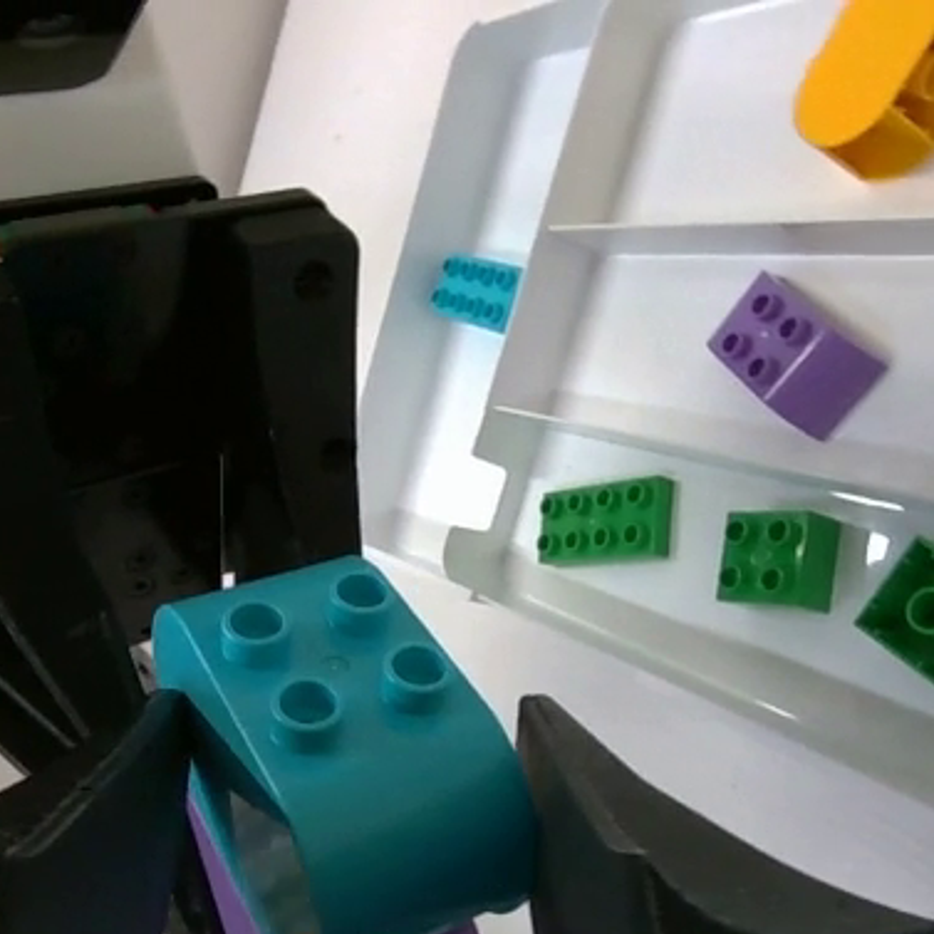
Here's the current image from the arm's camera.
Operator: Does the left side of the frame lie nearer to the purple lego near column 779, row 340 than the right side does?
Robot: no
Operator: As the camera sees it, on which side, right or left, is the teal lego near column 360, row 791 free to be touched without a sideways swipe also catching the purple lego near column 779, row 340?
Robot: left
